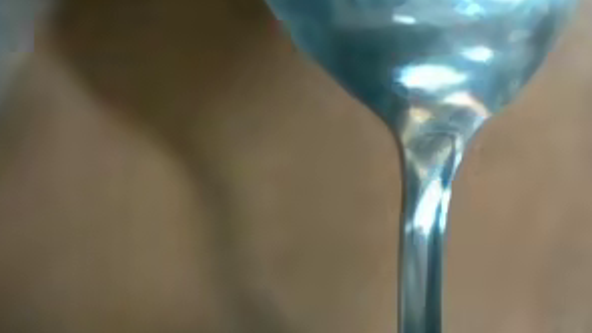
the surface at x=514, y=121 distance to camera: 11.8 centimeters
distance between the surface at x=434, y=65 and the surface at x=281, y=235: 5.8 centimeters
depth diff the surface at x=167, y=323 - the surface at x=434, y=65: 5.6 centimeters
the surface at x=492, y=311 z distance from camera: 12.9 centimeters
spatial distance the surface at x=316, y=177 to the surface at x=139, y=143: 3.2 centimeters
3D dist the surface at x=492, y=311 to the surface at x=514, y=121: 4.0 centimeters
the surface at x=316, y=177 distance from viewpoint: 12.3 centimeters
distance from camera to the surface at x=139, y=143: 12.4 centimeters
